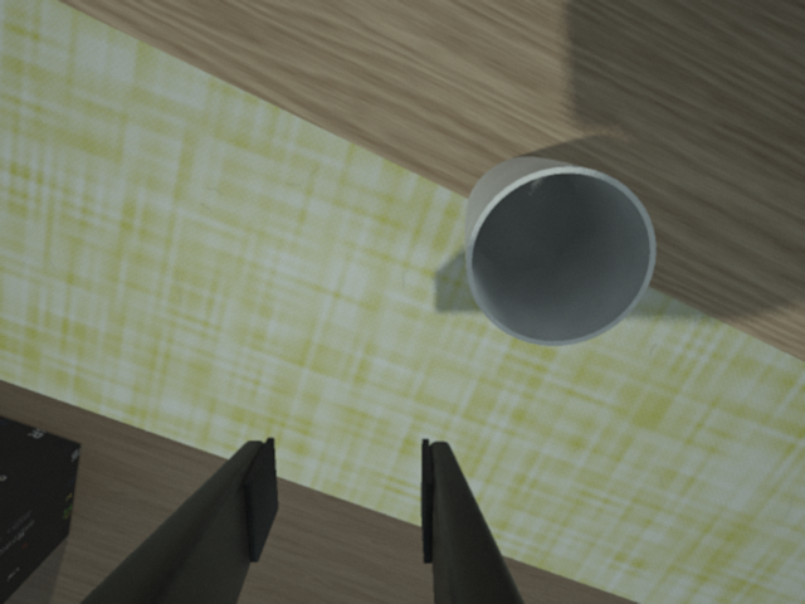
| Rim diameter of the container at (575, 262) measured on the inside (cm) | 3.9 |
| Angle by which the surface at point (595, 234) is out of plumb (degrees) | 1 |
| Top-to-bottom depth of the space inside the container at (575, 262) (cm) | 5.8 |
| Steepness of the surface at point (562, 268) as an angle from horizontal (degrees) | 88 |
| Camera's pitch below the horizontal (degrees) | 70 |
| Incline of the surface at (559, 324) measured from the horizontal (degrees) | 90 |
